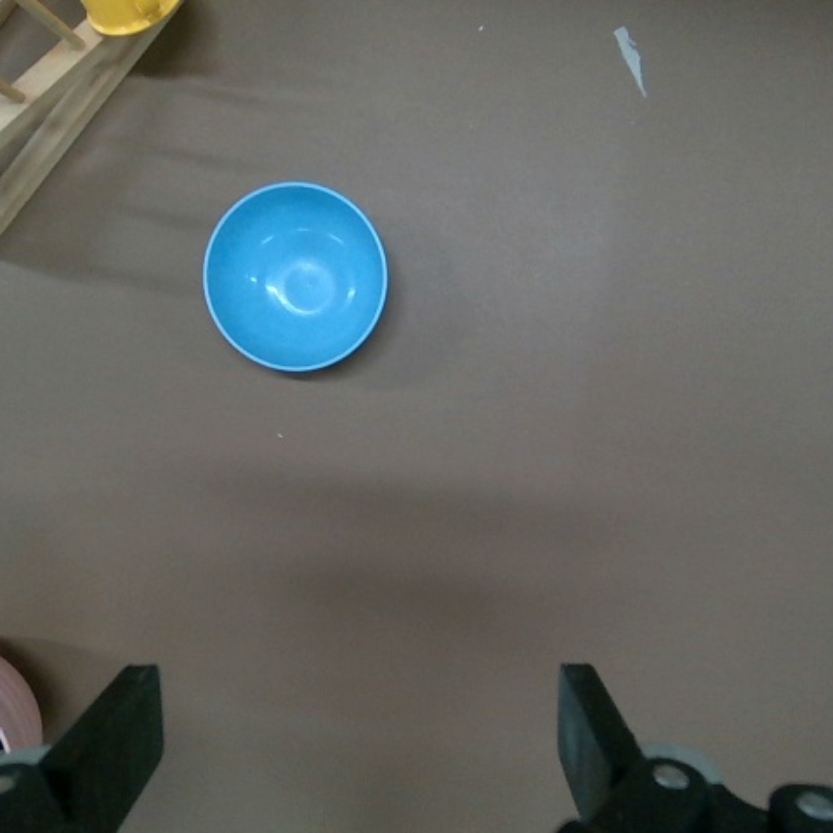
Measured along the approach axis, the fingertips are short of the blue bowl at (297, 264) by 37.2 cm.
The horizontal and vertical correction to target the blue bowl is 7.4 cm to the left and 15.4 cm up.
